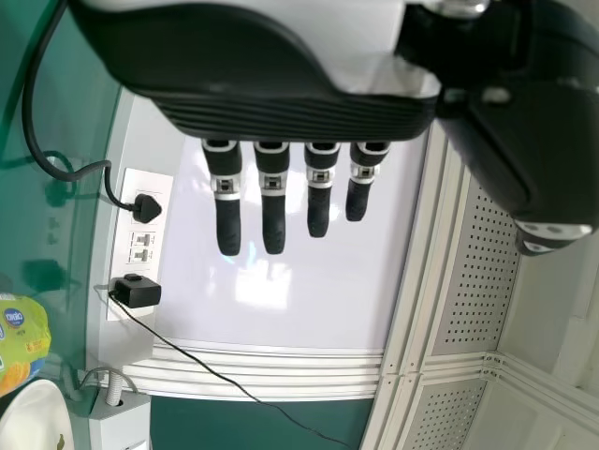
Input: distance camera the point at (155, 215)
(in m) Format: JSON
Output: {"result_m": 0.479}
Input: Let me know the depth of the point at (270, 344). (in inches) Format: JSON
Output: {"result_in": 25.6}
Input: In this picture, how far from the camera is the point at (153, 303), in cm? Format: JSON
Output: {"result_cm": 46.7}
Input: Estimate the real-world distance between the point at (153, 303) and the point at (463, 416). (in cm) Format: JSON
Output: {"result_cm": 86.8}
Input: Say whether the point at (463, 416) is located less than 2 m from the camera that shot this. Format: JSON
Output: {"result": true}
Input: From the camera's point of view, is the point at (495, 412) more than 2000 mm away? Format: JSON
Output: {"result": false}
